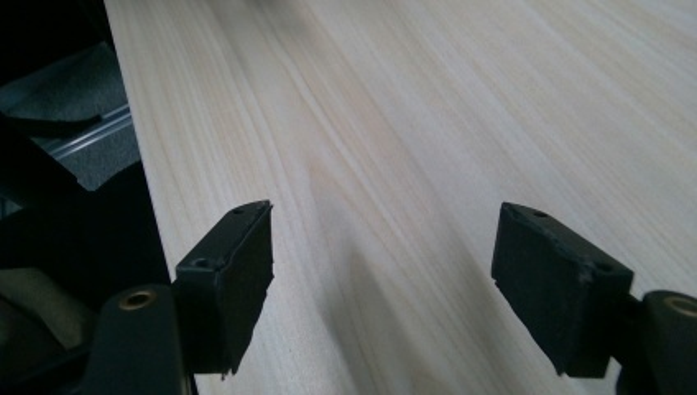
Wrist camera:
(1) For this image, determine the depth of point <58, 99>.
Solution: 44.7 inches
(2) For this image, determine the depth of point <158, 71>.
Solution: 7.5 inches
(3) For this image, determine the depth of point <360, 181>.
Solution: 5.6 inches
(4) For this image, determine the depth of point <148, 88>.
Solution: 7.4 inches
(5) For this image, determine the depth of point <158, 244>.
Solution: 10.5 inches
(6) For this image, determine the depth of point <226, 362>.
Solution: 2.7 inches
